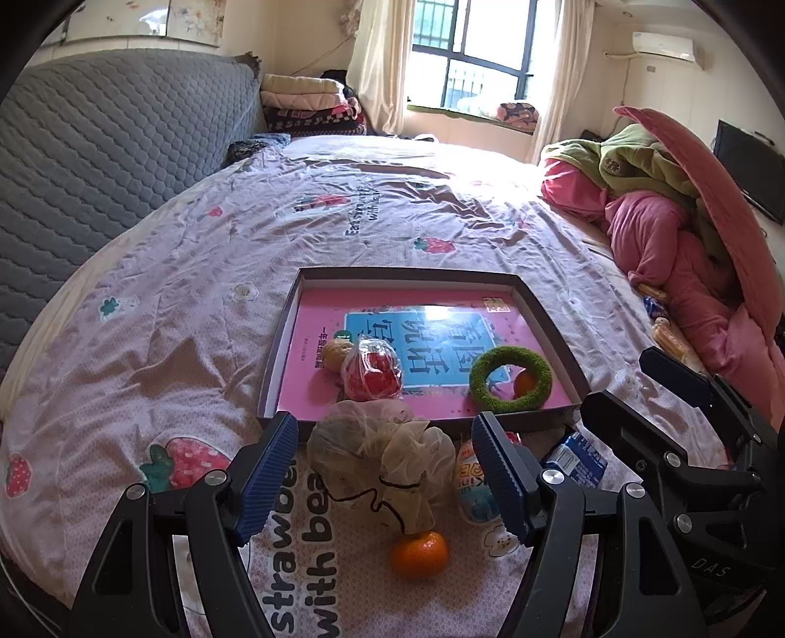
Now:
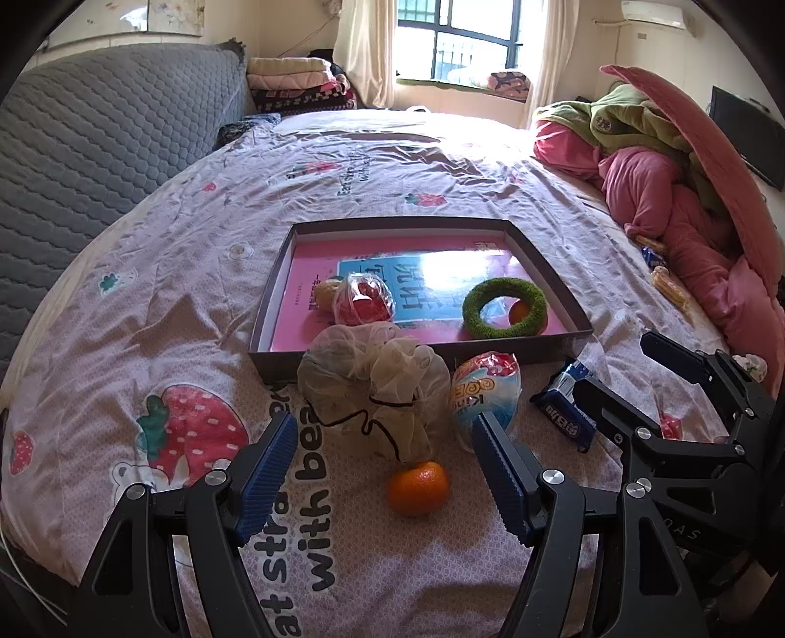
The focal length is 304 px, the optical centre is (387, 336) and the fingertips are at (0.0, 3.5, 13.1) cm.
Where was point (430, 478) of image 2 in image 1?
[431, 546]
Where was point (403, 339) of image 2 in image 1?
[413, 422]
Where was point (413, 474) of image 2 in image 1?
[416, 543]
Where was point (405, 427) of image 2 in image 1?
[411, 506]
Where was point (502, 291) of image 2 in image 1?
[509, 360]
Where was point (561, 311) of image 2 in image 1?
[564, 379]
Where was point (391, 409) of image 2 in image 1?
[400, 490]
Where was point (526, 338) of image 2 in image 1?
[530, 412]
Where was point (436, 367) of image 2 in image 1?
[444, 449]
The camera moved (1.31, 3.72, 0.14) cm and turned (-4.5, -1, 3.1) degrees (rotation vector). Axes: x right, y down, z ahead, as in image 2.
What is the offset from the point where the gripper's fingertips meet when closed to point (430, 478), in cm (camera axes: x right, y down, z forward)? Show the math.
Same point in image 1: (431, 546)
Lens distortion: too large to triangulate
Depth by eye ≈ 16.7 cm
Right of the camera ≈ 2.5 cm
Down from the camera ≈ 8.5 cm
Offset = (right, down, depth) - fingertips = (2.5, 8.5, 16.7) - (0.0, 3.5, 13.1) = (2.5, 5.0, 3.6) cm
Between the fingers? no
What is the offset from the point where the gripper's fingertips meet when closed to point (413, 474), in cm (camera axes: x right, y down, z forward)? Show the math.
Same point in image 1: (416, 543)
Lens distortion: too large to triangulate
Depth by eye ≈ 17.1 cm
Right of the camera ≈ 1.6 cm
Down from the camera ≈ 8.4 cm
Offset = (right, down, depth) - fingertips = (1.6, 8.4, 17.1) - (0.0, 3.5, 13.1) = (1.6, 4.9, 4.0) cm
Between the fingers? no
